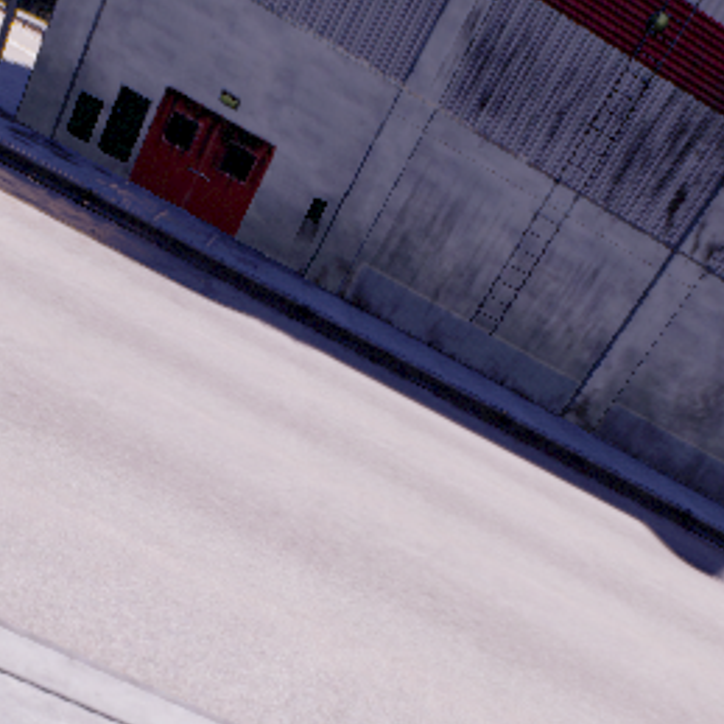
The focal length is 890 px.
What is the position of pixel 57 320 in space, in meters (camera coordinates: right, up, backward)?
(-3.68, 0.45, -10.69)

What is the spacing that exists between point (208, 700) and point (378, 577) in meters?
3.53

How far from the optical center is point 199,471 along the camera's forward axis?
8644 millimetres

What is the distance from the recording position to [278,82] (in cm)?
2314

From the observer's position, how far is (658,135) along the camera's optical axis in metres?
24.1

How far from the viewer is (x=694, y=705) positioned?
9.98m

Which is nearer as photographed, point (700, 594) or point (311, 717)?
point (311, 717)

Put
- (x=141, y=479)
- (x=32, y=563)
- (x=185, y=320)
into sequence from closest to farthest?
(x=32, y=563)
(x=141, y=479)
(x=185, y=320)

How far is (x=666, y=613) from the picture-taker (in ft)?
42.9

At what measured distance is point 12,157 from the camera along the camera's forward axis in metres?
18.5

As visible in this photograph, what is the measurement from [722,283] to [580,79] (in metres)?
6.36

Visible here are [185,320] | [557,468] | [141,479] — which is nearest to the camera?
[141,479]

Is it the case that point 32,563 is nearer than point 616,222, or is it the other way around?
point 32,563

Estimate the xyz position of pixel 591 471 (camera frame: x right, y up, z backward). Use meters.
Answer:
(5.12, -2.64, -20.91)

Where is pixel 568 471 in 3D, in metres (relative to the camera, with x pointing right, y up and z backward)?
(4.38, -2.50, -19.81)

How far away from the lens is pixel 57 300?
11.4 meters

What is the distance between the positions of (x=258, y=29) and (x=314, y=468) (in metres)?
15.2

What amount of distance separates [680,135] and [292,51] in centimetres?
959

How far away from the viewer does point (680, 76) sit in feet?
78.4

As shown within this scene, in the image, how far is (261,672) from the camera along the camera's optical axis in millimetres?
5827

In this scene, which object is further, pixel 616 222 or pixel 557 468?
pixel 616 222

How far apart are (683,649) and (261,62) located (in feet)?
55.4

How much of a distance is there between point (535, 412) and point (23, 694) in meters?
20.4
